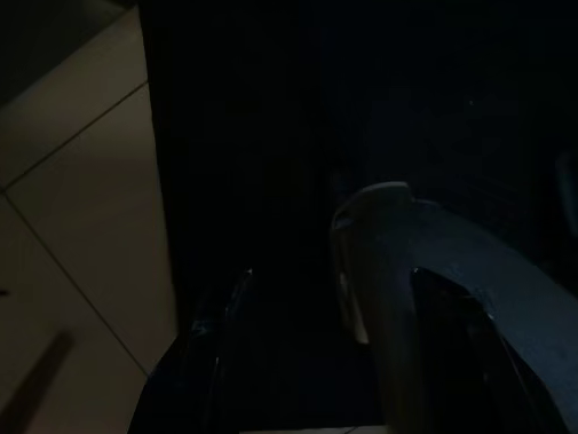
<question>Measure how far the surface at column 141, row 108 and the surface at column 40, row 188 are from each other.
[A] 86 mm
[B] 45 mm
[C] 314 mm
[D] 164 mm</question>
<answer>[D]</answer>
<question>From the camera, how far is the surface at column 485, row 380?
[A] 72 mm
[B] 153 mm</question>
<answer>[A]</answer>
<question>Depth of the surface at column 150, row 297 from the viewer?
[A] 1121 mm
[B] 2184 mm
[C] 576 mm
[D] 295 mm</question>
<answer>[C]</answer>
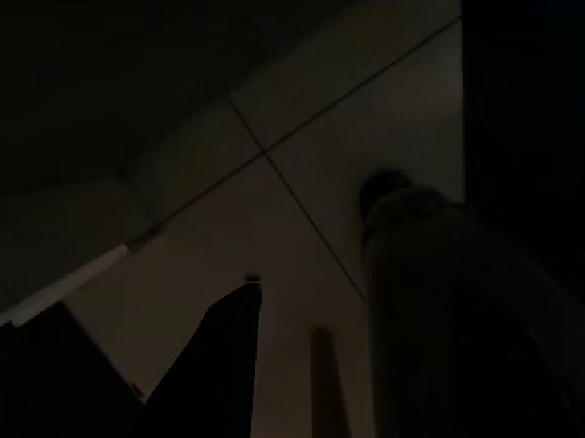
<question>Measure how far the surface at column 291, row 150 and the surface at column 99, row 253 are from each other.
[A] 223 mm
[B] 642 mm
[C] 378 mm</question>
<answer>[A]</answer>
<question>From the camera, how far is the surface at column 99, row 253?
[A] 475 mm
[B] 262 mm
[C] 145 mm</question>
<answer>[A]</answer>
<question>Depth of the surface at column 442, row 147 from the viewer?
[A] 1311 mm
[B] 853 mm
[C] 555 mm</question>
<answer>[C]</answer>
